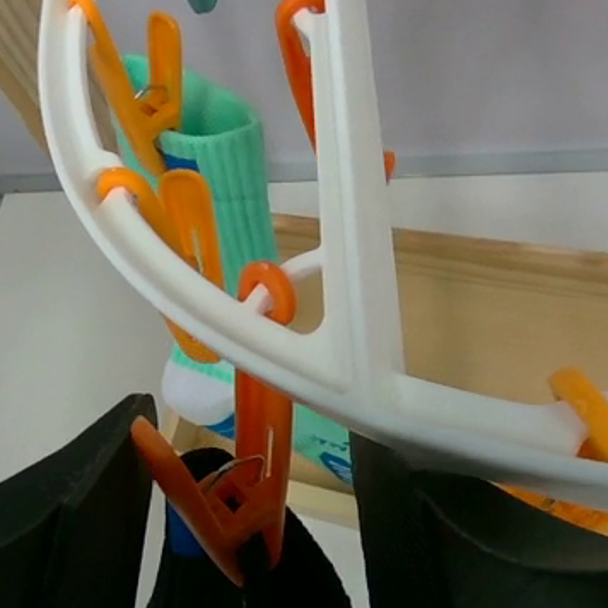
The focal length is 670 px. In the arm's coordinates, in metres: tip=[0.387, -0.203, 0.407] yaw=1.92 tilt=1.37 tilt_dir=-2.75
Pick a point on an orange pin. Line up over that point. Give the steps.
Orange pin: pixel (260, 415)
Going straight down, the gripper lands at: (247, 409)
Offset right in the image: about 0.006 m
Offset up in the image: about -0.006 m
Image right, in the arm's axes = (cos(yaw), sin(yaw)) = (cos(1.92), sin(1.92)) = (-0.342, 0.940)
Image up, in the arm's axes = (-sin(yaw), cos(yaw)) = (-0.940, -0.342)
Move = offset right * image right + offset up * image up = 0.006 * (-0.342, 0.940) + (-0.006) * (-0.940, -0.342) = (0.004, 0.008) m
Target = tip + move = (0.387, -0.203) + (0.004, 0.008) = (0.391, -0.195) m
Distance to move = sqrt(0.004^2 + 0.008^2) = 0.009 m
Lined up to begin with (within 0.02 m)? 0.009 < 0.02, so yes
